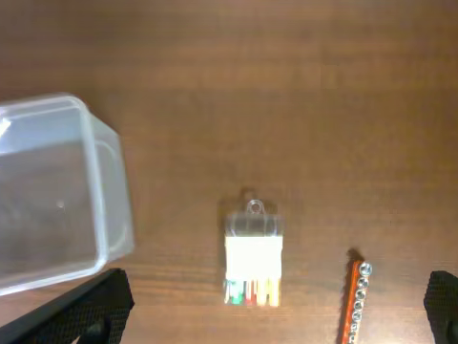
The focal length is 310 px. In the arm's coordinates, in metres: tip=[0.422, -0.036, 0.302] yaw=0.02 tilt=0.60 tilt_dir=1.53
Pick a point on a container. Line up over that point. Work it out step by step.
Container: pixel (52, 210)
Going straight down, the gripper lands at: (266, 239)
Error right in the image: about -0.280 m
Error up in the image: about 0.033 m
Image right, in the arm's axes = (cos(yaw), sin(yaw)) = (cos(0.02), sin(0.02)) = (1.000, 0.020)
Image up, in the arm's axes = (-sin(yaw), cos(yaw)) = (-0.020, 1.000)
Move = error right * image right + error up * image up = -0.280 * (1.000, 0.020) + 0.033 * (-0.020, 1.000) = (-0.281, 0.027) m
New position = tip + move = (0.422, -0.036) + (-0.281, 0.027) = (0.141, -0.009) m
Distance to move = sqrt((-0.281)^2 + 0.027^2) = 0.282 m
Lined up to begin with (within 0.02 m)? 0.282 >= 0.02, so no
